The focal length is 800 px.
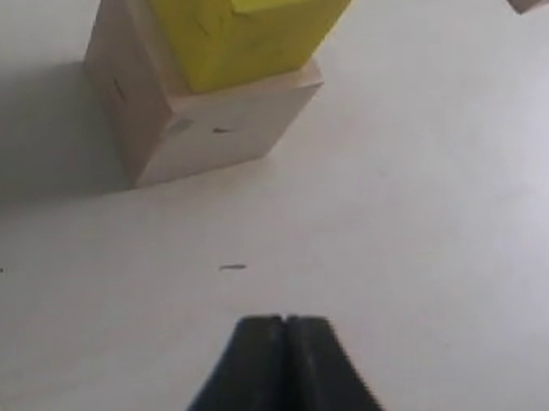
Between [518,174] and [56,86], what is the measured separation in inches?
11.23

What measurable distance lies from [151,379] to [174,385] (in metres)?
0.01

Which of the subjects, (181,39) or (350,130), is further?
(350,130)

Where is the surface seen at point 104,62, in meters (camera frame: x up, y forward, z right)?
(0.071, 0.394, -0.084)

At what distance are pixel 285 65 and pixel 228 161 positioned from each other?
8.3 centimetres

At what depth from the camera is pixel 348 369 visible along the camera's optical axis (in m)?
0.10

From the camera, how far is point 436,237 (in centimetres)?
46.0

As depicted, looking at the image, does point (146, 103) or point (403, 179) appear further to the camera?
point (403, 179)

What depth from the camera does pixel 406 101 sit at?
495mm

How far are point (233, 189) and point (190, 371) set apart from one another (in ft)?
0.33

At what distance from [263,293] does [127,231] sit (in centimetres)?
7.5

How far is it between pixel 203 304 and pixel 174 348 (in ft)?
0.09

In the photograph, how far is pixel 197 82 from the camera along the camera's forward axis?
336mm

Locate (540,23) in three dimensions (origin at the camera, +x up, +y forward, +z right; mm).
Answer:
(131, 570, 191)

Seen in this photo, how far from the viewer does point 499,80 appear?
1.747 ft

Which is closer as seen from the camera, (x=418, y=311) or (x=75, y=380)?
(x=75, y=380)

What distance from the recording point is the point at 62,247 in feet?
1.25

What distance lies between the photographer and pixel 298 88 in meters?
0.37

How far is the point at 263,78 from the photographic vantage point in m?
0.36

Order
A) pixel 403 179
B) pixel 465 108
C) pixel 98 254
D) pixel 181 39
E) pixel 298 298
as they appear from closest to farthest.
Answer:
pixel 181 39 < pixel 98 254 < pixel 298 298 < pixel 403 179 < pixel 465 108

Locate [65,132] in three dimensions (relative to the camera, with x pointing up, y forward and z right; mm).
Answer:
(37, 403, -105)

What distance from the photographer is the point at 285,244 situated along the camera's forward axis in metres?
0.42

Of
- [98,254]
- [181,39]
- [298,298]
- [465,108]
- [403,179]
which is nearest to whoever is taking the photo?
[181,39]
